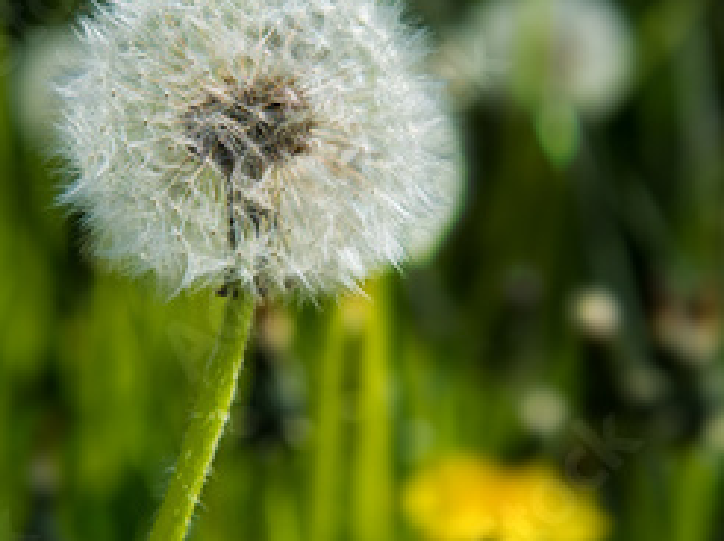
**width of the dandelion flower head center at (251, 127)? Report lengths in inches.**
0.6 inches

